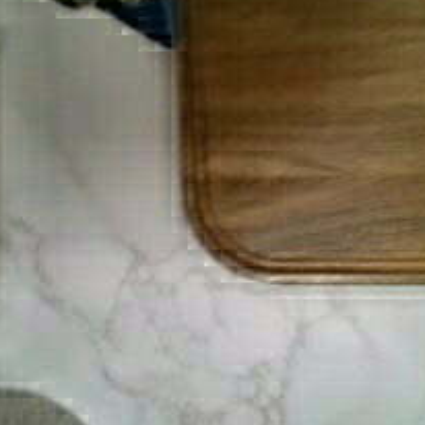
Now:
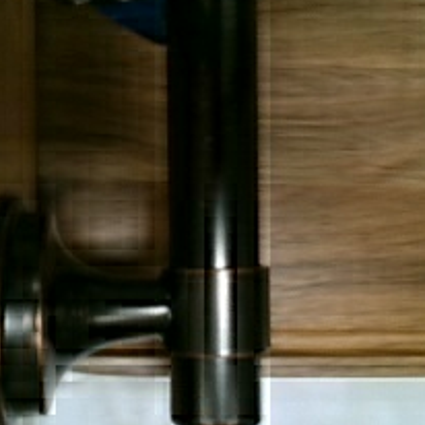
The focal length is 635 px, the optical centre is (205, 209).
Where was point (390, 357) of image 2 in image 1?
out of view
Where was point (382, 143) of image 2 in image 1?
out of view
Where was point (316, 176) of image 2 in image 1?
[399, 168]
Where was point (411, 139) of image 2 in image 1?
out of view
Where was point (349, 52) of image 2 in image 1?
[415, 95]
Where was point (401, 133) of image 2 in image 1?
out of view
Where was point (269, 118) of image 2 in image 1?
[368, 137]
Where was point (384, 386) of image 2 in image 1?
out of view
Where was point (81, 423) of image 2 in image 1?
[268, 318]
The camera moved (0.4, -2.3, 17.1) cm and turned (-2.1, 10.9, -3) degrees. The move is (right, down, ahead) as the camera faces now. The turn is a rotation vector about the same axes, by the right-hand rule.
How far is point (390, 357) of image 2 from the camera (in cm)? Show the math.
Same point in image 1: out of view, so can't triangulate
Depth ~ 22.4 cm
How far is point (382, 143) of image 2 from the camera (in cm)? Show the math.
Same point in image 1: out of view, so can't triangulate
Depth ~ 22.4 cm
